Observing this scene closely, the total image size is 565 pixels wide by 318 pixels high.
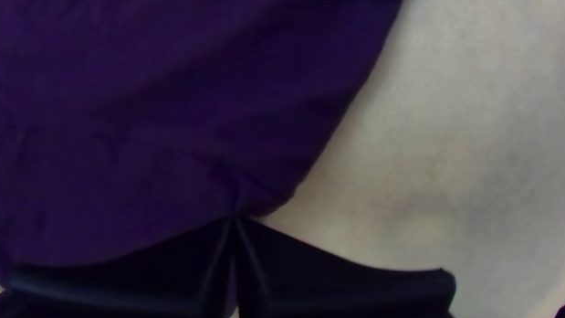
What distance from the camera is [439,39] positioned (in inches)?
4.31

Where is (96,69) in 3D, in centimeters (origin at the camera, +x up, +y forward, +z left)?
(4.2, 12.5, 8.7)

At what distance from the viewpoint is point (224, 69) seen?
11.7 centimetres

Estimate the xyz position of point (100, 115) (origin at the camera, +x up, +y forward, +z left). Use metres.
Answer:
(0.020, 0.128, 0.084)

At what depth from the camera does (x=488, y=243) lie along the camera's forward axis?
12.6 centimetres

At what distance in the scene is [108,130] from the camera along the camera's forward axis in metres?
0.130

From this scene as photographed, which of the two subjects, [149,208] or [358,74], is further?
[149,208]

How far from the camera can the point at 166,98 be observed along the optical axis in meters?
0.122

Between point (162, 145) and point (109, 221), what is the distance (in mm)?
54

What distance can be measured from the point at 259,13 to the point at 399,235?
0.110 m

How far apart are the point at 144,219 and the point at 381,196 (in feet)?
0.355

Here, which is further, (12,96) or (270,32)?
(12,96)

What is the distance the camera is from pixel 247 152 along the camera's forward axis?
122 mm

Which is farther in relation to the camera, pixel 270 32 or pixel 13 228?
pixel 13 228

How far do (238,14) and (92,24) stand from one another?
0.077m

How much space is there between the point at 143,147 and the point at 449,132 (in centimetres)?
13.2

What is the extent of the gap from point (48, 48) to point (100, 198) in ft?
0.288

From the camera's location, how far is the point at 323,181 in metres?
0.131

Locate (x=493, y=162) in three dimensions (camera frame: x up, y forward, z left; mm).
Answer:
(-3, 118, -95)

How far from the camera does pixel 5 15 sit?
0.413ft

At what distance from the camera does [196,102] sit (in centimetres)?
12.1
